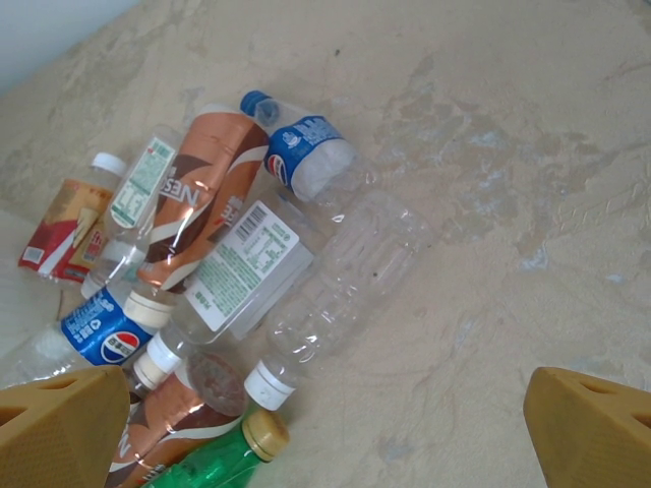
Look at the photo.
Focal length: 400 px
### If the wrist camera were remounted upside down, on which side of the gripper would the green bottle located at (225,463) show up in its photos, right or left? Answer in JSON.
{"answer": "right"}

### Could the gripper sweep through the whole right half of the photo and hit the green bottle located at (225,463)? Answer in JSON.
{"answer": "no"}

